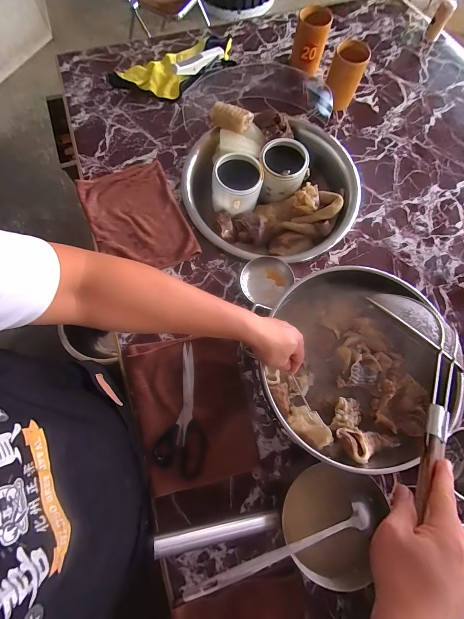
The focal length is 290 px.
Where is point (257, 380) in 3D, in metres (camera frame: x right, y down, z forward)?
(0.054, 0.149, 0.599)

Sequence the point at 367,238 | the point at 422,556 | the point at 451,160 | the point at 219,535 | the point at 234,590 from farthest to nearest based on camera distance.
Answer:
the point at 451,160
the point at 367,238
the point at 234,590
the point at 219,535
the point at 422,556

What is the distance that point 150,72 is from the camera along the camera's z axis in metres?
0.809

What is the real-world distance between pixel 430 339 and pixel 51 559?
1.598 feet

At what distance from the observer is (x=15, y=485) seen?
0.744 feet

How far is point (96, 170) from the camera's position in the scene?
73.0 centimetres

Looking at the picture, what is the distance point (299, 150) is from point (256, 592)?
973mm

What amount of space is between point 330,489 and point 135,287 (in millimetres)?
533

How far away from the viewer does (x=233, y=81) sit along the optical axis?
0.838m

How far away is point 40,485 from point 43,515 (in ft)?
0.075

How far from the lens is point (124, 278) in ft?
1.042

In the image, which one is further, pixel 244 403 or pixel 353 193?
pixel 353 193

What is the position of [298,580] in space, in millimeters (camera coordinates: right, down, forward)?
(117, 474, 499)

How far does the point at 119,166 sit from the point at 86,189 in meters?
0.106

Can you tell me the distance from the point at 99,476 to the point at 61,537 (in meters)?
0.072

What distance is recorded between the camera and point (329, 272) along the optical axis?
57.1 cm

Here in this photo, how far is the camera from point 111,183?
0.710 metres

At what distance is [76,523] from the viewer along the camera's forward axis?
0.854 ft

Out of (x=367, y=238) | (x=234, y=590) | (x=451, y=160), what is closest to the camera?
(x=234, y=590)

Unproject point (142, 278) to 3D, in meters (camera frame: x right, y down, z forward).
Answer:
(-0.102, -0.036, 0.328)

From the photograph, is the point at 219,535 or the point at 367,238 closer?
the point at 219,535

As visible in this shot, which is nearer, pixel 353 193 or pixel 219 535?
pixel 219 535

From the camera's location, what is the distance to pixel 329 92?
74.8cm
